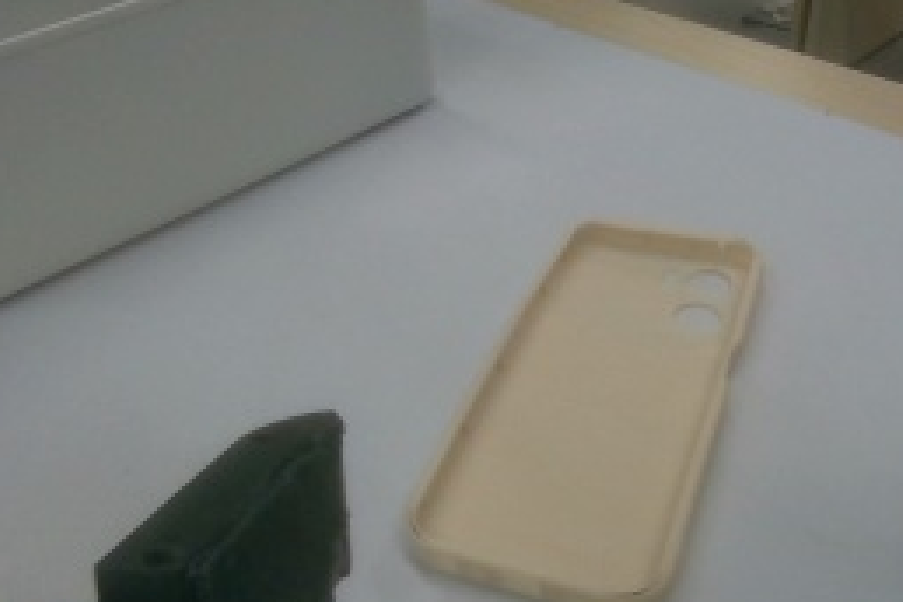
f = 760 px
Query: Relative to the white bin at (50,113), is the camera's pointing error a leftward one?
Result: no
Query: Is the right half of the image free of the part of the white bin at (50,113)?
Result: yes
